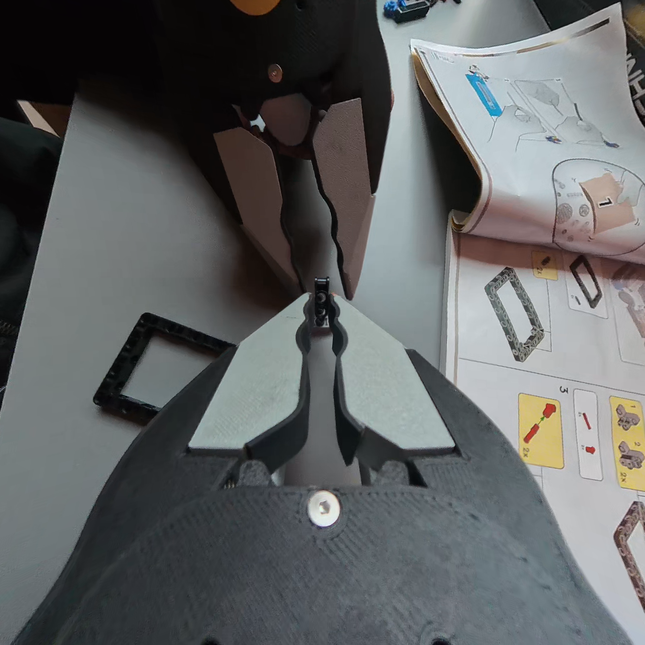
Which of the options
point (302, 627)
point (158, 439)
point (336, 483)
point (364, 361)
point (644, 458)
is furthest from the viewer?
point (644, 458)

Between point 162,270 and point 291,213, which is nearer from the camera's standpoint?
point 162,270

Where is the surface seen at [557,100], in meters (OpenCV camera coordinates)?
(0.214, -0.202, 0.247)

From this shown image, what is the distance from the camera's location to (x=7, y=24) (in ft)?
0.630

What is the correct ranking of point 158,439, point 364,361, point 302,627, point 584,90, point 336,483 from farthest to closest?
point 584,90 → point 336,483 → point 364,361 → point 158,439 → point 302,627

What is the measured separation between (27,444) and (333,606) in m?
0.193

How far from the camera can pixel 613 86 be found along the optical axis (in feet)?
0.815

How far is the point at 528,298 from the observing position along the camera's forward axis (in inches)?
7.83

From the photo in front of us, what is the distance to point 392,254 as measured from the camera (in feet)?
0.662

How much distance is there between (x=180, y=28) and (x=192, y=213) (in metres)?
0.103

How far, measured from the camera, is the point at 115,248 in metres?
0.179

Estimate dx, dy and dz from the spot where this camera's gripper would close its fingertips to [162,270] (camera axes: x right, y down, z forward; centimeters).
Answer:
(-10.5, -2.0, 2.6)

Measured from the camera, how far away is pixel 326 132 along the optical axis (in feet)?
0.410

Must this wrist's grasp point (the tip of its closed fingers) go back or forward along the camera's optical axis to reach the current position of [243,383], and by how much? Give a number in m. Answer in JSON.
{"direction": "back", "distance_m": 0.072}

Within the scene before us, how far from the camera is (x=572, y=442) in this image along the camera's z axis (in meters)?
0.176

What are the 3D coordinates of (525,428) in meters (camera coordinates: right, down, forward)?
(0.131, 0.068, 0.174)

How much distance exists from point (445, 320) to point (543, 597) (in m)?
0.163

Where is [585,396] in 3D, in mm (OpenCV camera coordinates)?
(179, 51, 184)

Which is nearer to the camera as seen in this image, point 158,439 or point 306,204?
point 158,439

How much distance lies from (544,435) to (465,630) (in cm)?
18.7

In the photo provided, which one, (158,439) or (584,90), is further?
(584,90)

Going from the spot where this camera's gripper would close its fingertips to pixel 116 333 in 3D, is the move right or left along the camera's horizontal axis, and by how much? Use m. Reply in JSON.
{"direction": "left", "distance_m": 0.125}

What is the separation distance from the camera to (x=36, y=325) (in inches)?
6.32

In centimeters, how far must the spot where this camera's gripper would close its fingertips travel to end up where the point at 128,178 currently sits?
16.9

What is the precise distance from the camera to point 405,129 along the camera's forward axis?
0.773 feet

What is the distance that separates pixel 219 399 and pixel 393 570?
5.5cm

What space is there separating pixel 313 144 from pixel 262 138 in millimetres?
24
